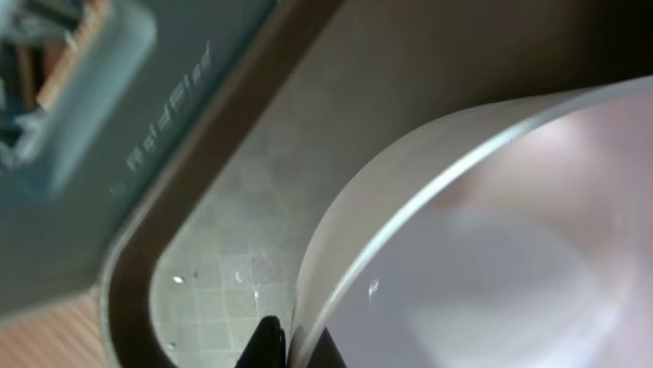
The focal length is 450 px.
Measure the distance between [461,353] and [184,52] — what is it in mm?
128

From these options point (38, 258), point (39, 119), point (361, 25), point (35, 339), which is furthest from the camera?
point (35, 339)

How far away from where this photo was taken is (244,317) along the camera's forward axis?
0.571 feet

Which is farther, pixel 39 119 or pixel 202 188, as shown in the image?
pixel 202 188

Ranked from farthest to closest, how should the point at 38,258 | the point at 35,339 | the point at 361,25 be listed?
1. the point at 35,339
2. the point at 361,25
3. the point at 38,258

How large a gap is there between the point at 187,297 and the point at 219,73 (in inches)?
3.51

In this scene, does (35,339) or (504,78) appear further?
(35,339)

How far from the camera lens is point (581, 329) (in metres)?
0.143

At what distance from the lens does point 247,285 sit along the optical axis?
0.173 meters

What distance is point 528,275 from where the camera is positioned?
0.143 metres

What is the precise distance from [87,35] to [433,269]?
0.389ft

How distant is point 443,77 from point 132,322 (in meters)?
0.154

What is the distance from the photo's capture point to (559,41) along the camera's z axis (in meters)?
0.159

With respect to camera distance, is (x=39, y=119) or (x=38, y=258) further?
(x=38, y=258)

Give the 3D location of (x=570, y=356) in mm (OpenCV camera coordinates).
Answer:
(74, 52, 143)

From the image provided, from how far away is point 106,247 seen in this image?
173 millimetres

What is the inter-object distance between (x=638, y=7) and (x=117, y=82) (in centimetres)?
16.5

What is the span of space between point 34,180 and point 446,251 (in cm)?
12.3

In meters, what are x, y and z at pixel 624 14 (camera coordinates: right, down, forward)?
(0.097, -0.055, 0.156)

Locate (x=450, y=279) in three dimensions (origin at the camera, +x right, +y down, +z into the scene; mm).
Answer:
(38, 30, 144)

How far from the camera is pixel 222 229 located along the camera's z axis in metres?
0.175

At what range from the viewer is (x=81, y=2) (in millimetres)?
179

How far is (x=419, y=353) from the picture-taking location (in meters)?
0.142
